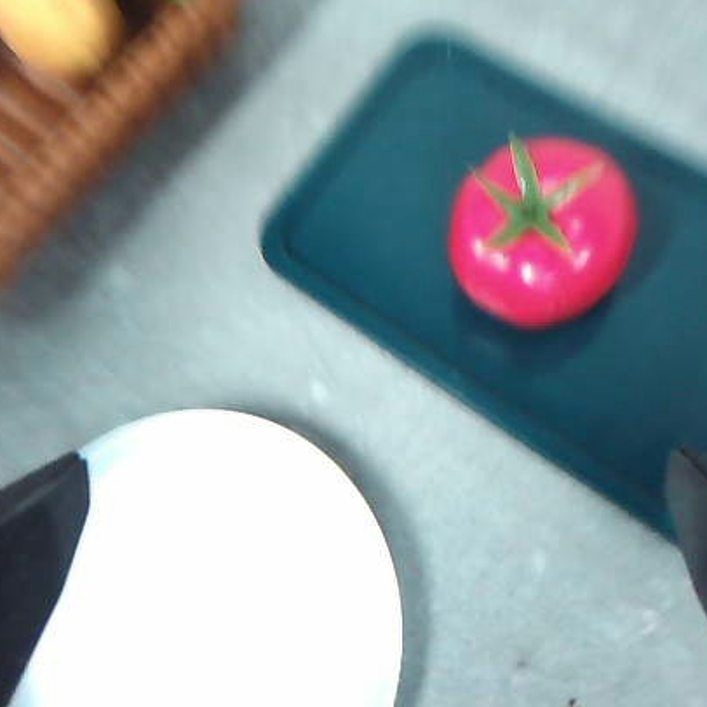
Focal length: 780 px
Test item: indicate whether the tomato is located left or right of the gripper.
=> Right
Determine if the end effector, advanced 38 centimeters along its pointing direction, would still be short of the tomato. (yes/no)
=> No
